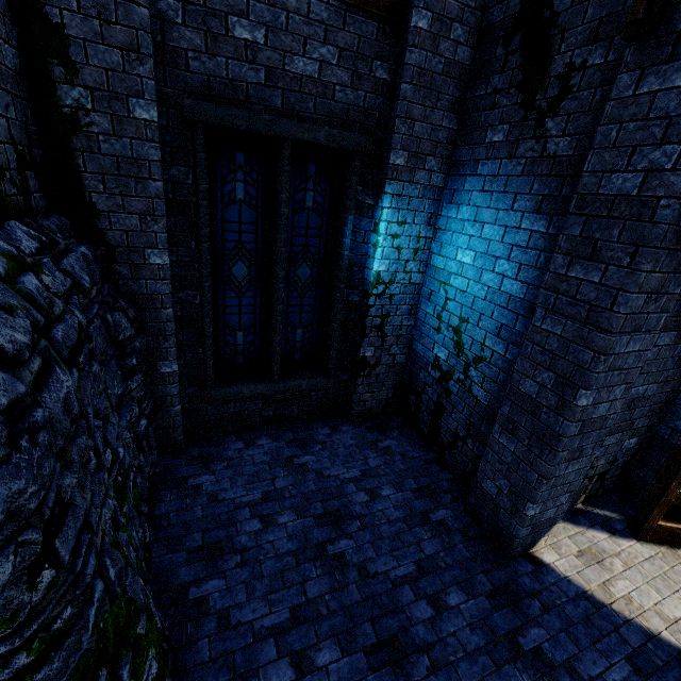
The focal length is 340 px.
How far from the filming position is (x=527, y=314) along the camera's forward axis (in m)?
4.09

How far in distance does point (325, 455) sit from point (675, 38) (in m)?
5.74

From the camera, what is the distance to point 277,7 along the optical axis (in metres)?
3.78

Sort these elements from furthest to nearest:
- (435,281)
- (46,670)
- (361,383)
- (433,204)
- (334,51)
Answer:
(361,383) → (435,281) → (433,204) → (334,51) → (46,670)

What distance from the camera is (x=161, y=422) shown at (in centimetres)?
495

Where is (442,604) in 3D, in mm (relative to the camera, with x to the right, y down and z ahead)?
(1084, 2821, 3633)

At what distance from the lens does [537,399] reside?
3695 millimetres

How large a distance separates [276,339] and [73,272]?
271cm

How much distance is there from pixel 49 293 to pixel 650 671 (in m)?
6.33

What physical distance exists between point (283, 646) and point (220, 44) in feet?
20.1

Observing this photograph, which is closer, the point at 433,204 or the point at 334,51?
the point at 334,51

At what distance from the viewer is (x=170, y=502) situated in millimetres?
4371

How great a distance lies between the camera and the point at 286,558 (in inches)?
153

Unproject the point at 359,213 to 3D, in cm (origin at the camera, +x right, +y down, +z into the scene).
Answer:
(28, -190, 509)

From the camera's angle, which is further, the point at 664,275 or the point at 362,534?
the point at 362,534

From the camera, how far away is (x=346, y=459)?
215 inches

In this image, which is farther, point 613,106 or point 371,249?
point 371,249

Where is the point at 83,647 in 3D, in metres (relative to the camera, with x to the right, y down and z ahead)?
(-1.45, 1.74, 1.92)

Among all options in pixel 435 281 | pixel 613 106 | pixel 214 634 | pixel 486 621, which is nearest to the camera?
pixel 613 106

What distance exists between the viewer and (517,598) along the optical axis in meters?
3.79

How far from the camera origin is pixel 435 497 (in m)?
4.96

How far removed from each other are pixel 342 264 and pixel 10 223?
12.0 ft

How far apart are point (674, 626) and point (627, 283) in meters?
3.88
